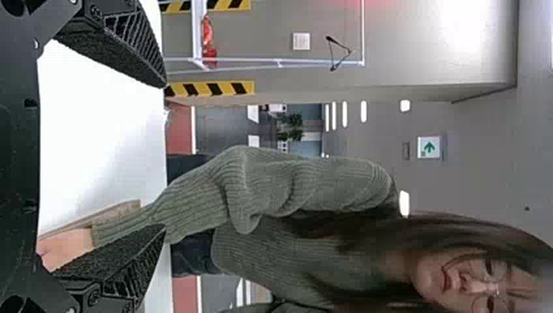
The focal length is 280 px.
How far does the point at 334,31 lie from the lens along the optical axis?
2064 mm

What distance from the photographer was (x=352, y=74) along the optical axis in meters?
2.061

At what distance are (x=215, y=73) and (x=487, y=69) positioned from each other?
1.962 metres

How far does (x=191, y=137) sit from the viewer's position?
307.9 centimetres

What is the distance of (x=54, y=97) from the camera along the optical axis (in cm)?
37.3

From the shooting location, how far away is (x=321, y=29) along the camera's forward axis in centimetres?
207.1

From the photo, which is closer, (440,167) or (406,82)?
(406,82)

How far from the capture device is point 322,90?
214.2 cm

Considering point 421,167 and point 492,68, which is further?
point 421,167

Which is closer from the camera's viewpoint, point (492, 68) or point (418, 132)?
point (492, 68)

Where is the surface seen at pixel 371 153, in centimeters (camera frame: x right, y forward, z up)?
(197.3, 590.2, 4.5)

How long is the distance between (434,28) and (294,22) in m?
1.013

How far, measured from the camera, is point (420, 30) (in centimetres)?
201.7

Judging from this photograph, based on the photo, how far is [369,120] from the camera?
593.1 cm

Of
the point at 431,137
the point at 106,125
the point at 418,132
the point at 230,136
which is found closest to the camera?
the point at 106,125

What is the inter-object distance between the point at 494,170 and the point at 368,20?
1555 millimetres

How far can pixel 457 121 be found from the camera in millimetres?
2749

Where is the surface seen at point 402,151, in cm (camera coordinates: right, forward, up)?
(186.1, 417.2, 5.1)

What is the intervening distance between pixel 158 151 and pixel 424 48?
6.773ft

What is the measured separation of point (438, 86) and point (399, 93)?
1.036 feet

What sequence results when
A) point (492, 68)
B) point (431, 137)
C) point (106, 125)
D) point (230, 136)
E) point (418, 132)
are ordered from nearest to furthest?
point (106, 125), point (492, 68), point (431, 137), point (418, 132), point (230, 136)

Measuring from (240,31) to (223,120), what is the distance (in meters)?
2.448

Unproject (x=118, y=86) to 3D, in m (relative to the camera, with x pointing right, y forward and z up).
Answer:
(-0.284, 0.501, 0.123)
